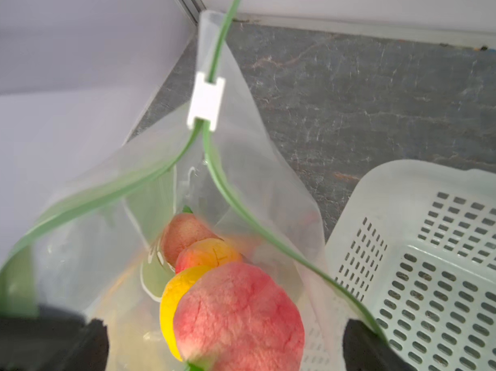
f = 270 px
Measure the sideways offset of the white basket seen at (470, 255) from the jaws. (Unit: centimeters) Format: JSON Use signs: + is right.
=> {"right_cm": 21.1}
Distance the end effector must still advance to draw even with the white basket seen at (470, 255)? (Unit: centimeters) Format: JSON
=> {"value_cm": 12.3}
